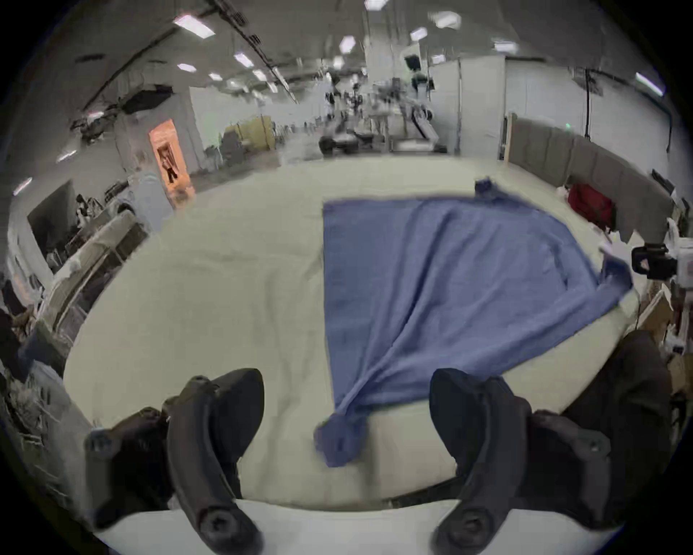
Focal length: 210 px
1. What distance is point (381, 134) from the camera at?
~146.5 inches
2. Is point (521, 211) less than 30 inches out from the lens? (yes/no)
Yes
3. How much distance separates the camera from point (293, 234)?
~16.0 inches
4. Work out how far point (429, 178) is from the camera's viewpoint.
~25.1 inches
